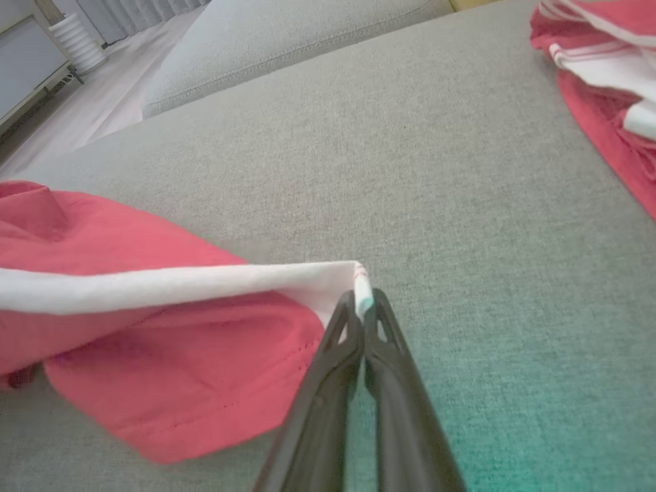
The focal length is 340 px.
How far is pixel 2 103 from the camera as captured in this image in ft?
7.048

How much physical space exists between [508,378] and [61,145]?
2.347m

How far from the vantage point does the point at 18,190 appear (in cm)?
23.1

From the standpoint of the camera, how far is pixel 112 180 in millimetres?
309

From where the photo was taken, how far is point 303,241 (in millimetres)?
177

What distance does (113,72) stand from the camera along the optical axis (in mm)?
2642

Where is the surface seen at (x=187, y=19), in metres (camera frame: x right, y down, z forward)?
(-1.156, -1.873, 2.994)

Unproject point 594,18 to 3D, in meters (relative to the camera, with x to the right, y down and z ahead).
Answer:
(0.132, -0.114, 0.159)

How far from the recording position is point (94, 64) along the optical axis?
2.964 meters

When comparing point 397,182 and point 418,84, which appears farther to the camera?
point 418,84

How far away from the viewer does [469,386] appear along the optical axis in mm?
113

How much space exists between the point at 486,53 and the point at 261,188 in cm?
18.4

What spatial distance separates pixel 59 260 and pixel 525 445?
0.211 meters

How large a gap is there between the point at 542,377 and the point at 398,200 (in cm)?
10.2

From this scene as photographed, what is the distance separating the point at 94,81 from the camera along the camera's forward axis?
8.604 ft

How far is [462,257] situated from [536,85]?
0.130m

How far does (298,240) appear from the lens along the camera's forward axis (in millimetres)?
179

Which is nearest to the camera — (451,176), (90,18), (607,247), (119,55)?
(607,247)

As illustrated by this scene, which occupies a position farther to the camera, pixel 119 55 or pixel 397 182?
pixel 119 55

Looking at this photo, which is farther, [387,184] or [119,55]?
[119,55]

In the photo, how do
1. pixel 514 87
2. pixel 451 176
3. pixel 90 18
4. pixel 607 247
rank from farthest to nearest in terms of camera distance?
pixel 90 18 > pixel 514 87 > pixel 451 176 > pixel 607 247

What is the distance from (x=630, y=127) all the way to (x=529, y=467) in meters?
0.142

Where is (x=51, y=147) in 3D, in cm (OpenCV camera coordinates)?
(-147.0, -52.4, 192.4)
